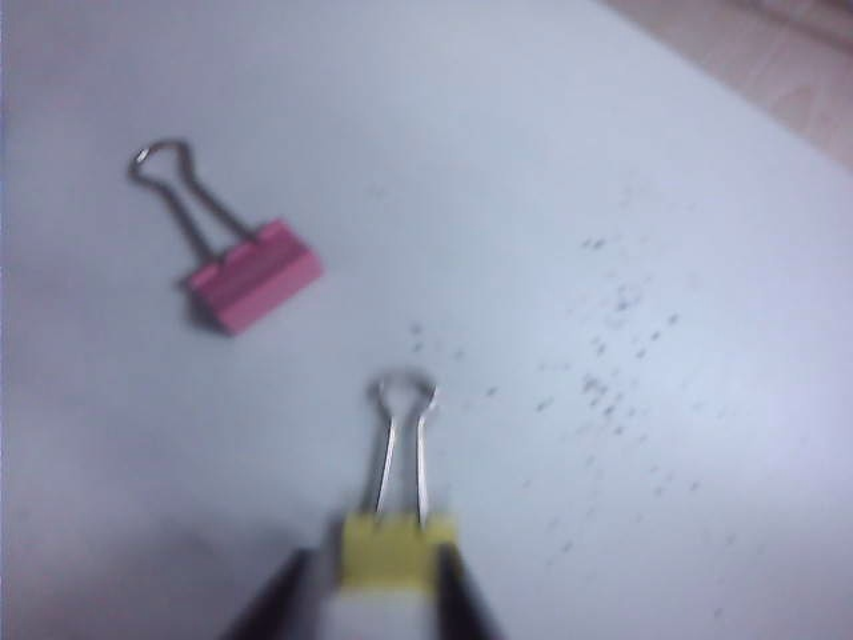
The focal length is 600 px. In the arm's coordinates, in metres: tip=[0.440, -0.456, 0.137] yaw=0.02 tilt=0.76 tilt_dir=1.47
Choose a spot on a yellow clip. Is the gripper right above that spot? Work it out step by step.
Yellow clip: at (397, 548)
Where the gripper would land: (373, 539)
Error right in the picture ≈ 0.006 m
Error up in the picture ≈ -0.002 m
Picture right, in the arm's axes = (cos(yaw), sin(yaw)) = (cos(0.02), sin(0.02)) = (1.000, 0.020)
Picture up, in the arm's axes = (-sin(yaw), cos(yaw)) = (-0.020, 1.000)
Move = error right × picture right + error up × picture up = 0.006 × (1.000, 0.020) + (-0.002) × (-0.020, 1.000) = (0.006, -0.002) m
New position = tip + move = (0.440, -0.456) + (0.006, -0.002) = (0.446, -0.458) m
Length of the move = √(0.006² + (-0.002)²) = 0.006 m
Lined up (within 0.02 m)? 0.006 < 0.02, so yes
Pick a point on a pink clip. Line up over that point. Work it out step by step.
Pink clip: at (249, 275)
Where the gripper would land: (373, 539)
Error right in the picture ≈ -0.030 m
Error up in the picture ≈ 0.056 m
Picture right, in the arm's axes = (cos(yaw), sin(yaw)) = (cos(0.02), sin(0.02)) = (1.000, 0.020)
Picture up, in the arm's axes = (-sin(yaw), cos(yaw)) = (-0.020, 1.000)
Move = error right × picture right + error up × picture up = -0.030 × (1.000, 0.020) + 0.056 × (-0.020, 1.000) = (-0.031, 0.055) m
New position = tip + move = (0.440, -0.456) + (-0.031, 0.055) = (0.409, -0.401) m
Length of the move = √((-0.031)² + 0.055²) = 0.063 m
Lined up before moving (within 0.02 m)? 0.063 ≥ 0.02, so no
